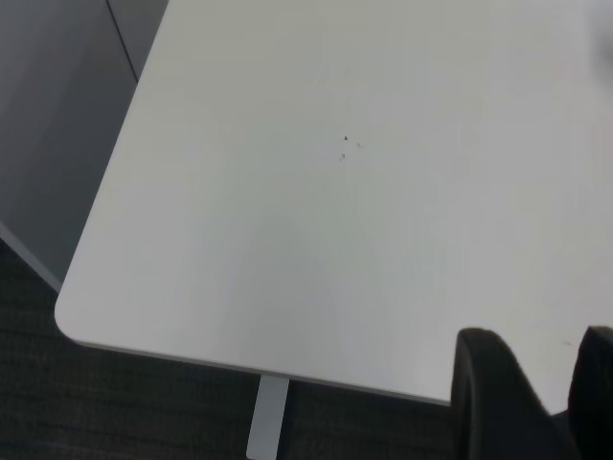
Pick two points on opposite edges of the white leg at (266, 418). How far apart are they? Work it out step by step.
Physical span ~ 5.5 cm
Endpoints: (253, 416), (281, 421)
Span in the image = sqrt((281 - 253)**2 + (421 - 416)**2) = 28 px
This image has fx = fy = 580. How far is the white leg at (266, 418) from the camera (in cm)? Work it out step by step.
Depth = focal length * physical span / span in the image = 580 * 5.5 / 28 = 113.9 cm
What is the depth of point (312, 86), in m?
0.607
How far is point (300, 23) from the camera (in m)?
0.647
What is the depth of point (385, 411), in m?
1.138
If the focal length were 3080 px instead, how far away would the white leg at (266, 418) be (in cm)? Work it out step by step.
Depth = focal length * physical span / span in the image = 3080 * 5.5 / 28 = 605.0 cm
